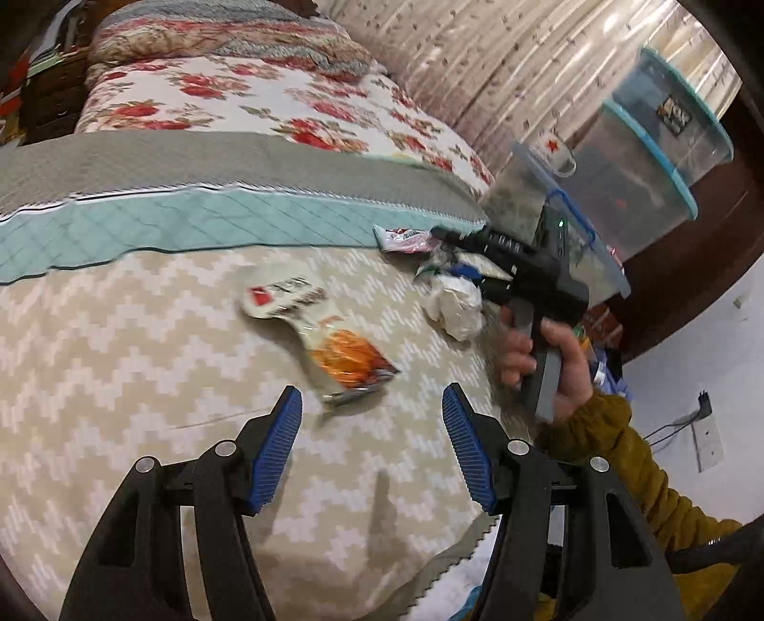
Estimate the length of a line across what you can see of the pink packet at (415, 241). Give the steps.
True span ≈ 7.2 cm
Edge pixels: (375, 238), (438, 244)
Span in the image = √((438 - 375)² + (244 - 238)²) = 63 px
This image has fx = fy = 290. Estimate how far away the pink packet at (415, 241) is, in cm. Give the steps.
Distance = focal length × true span / span in the image = 290 × 7.2 / 63 = 33.1 cm
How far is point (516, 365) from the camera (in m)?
0.251
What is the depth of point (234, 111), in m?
0.469
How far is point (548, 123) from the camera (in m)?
0.899
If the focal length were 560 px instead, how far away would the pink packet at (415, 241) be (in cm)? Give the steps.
Distance = focal length × true span / span in the image = 560 × 7.2 / 63 = 64.0 cm
